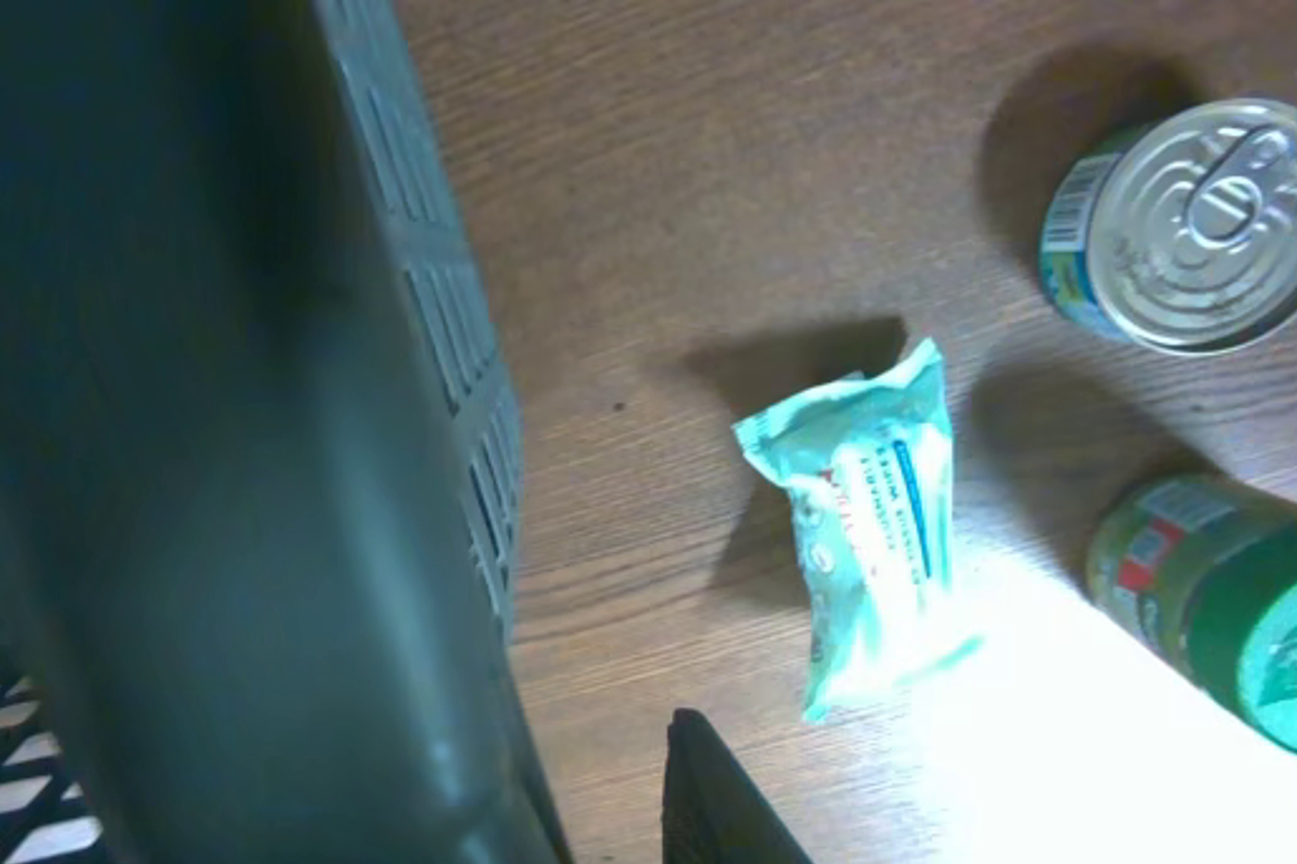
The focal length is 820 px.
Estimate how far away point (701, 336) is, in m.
0.299
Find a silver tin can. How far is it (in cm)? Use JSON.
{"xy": [1192, 222], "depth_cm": 24.9}
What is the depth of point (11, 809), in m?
0.219
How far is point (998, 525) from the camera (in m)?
0.309
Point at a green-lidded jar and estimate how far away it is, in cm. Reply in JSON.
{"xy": [1250, 618], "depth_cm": 22.9}
